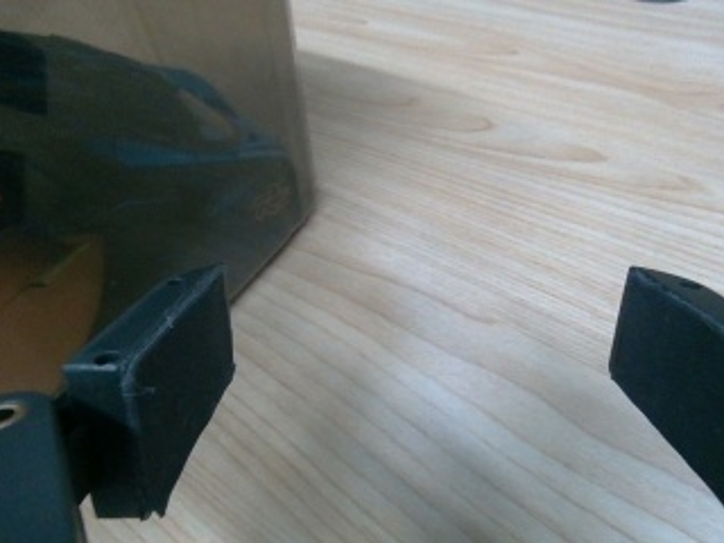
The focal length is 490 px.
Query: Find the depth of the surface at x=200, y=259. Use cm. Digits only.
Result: 15.7
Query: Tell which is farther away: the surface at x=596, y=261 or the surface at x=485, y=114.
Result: surface at x=485, y=114
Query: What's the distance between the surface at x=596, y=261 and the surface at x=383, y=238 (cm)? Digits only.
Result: 7.7
